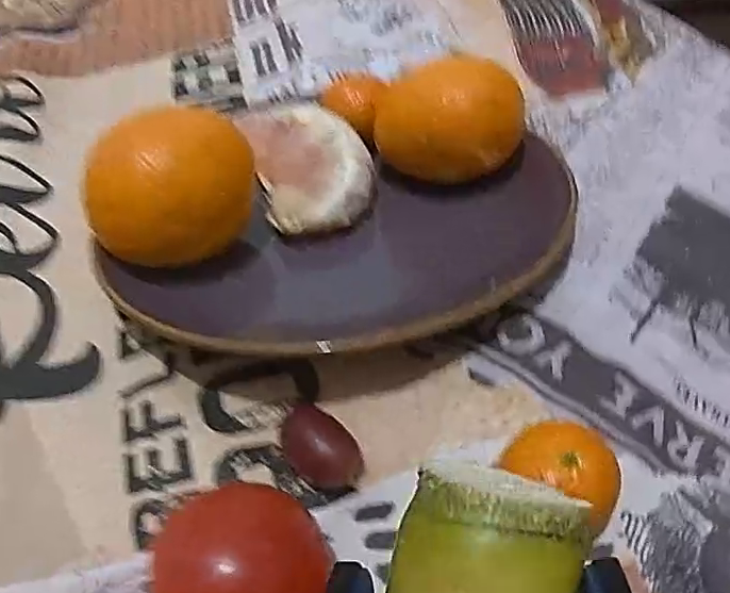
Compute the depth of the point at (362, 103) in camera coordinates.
around 29.4 cm

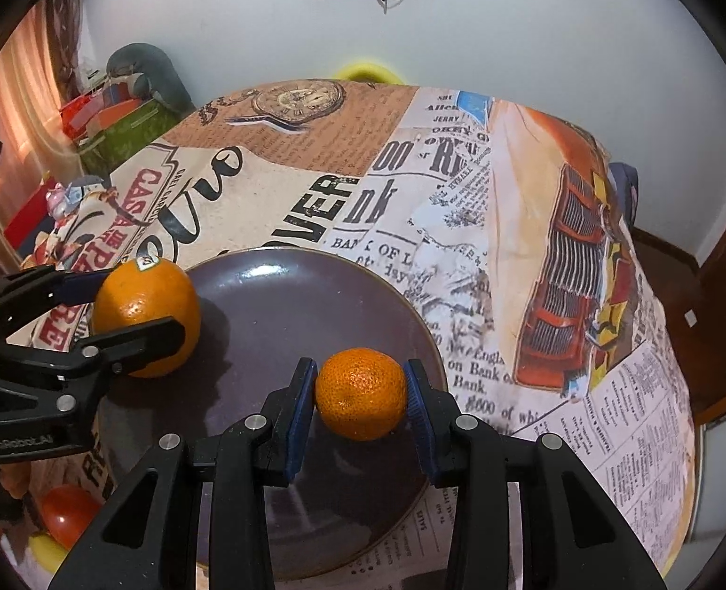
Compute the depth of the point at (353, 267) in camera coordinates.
around 18.4 cm

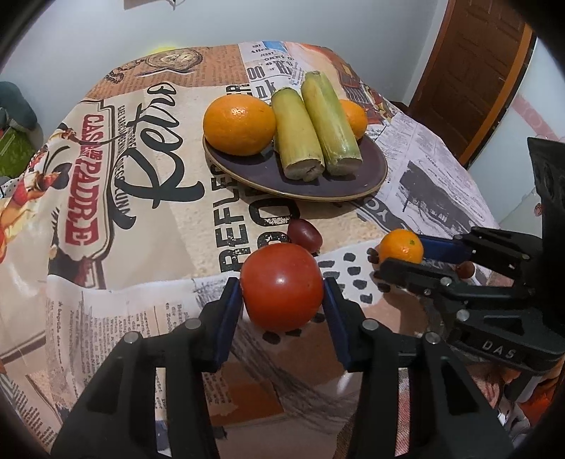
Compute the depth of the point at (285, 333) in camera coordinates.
around 12.2 cm

